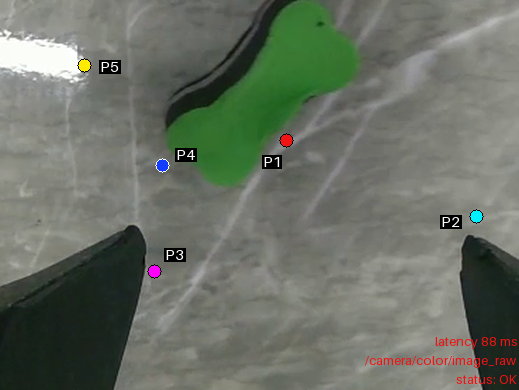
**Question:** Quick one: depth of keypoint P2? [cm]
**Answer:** ~26.5cm

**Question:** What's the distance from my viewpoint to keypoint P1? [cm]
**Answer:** ~23.0cm

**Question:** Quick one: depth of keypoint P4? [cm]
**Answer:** ~22.7cm

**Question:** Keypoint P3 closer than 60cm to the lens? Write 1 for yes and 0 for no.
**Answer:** 1

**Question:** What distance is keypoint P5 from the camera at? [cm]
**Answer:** ~20.3cm

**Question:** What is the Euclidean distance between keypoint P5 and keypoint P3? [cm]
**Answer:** ~9.5cm

